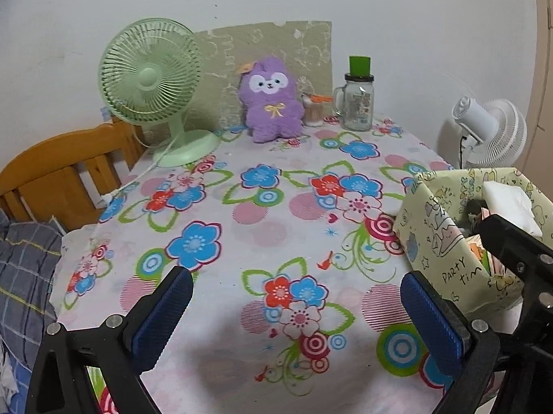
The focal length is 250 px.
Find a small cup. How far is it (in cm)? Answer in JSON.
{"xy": [313, 110], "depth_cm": 60.6}
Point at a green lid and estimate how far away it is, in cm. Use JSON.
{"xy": [359, 67], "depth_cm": 51.2}
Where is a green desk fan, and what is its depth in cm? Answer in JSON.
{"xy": [149, 84], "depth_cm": 35.8}
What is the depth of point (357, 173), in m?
0.436
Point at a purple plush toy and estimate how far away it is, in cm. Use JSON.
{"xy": [269, 100], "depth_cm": 53.5}
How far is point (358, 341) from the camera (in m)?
0.203
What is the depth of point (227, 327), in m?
0.221
